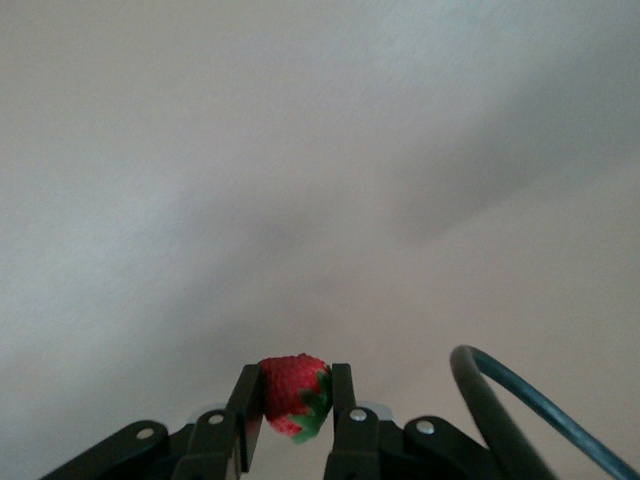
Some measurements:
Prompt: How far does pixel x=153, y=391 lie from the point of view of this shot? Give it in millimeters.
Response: Estimated at 355 millimeters.

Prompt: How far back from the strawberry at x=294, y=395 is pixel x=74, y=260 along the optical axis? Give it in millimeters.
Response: 174 millimeters.

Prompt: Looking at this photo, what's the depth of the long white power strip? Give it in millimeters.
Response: There isn't a long white power strip in this view.

